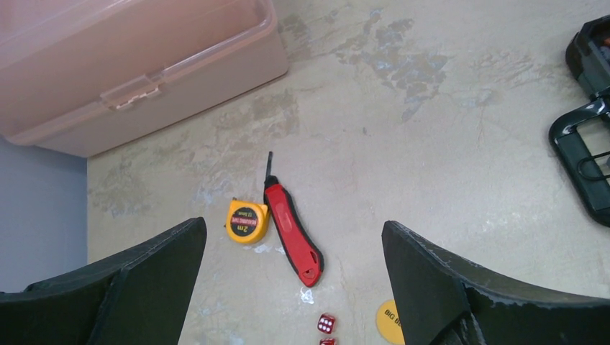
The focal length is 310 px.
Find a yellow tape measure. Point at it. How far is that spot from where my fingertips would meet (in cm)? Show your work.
Where the fingertips would meet: pixel (293, 225), depth ≈ 14.8 cm
Yellow tape measure: pixel (247, 223), depth ≈ 41.8 cm
Ahead = object depth - fingertip depth = 41.8 - 14.8 = 27.0 cm
Right of the fingertips ≈ -7.6 cm
Down from the fingertips ≈ 4.2 cm
Total distance = √(ahead² + right² + down²) = √(27.0² + (-7.6)² + 4.2²) = 28.4 cm
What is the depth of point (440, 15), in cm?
46.3
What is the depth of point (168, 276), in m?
0.108
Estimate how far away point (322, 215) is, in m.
0.417
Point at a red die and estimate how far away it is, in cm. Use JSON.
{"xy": [326, 320], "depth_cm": 36.3}
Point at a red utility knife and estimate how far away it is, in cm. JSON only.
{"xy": [303, 254], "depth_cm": 38.7}
